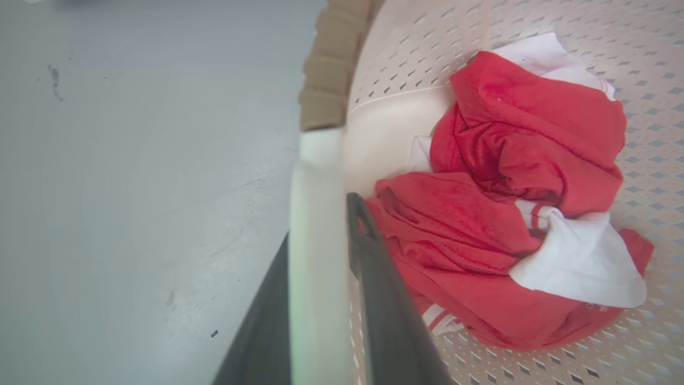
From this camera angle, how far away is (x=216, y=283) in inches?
13.10

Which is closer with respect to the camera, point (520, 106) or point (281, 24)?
point (520, 106)

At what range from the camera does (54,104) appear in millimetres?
297

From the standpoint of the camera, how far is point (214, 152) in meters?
0.32

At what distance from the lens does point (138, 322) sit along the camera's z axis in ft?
1.08

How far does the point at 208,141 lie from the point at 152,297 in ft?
0.70

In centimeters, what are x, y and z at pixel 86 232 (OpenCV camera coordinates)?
(-32.1, 6.1, 31.5)

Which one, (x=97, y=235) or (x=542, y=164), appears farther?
(x=97, y=235)

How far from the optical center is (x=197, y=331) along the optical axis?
336 mm

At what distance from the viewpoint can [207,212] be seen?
0.33 m

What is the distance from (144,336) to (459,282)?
39.8 centimetres

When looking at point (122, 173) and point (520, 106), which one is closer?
point (520, 106)

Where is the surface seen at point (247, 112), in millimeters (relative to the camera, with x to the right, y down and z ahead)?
(-116, -89, 320)

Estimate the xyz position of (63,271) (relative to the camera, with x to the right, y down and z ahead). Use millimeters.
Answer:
(-358, 112, 316)

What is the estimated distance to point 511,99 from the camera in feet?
0.62

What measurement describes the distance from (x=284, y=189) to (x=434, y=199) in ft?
0.66

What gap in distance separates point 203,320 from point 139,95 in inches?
11.55

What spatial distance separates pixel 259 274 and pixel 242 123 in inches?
7.58

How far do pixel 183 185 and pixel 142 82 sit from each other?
131mm

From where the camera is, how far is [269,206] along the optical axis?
33.3 centimetres

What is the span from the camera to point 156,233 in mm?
323
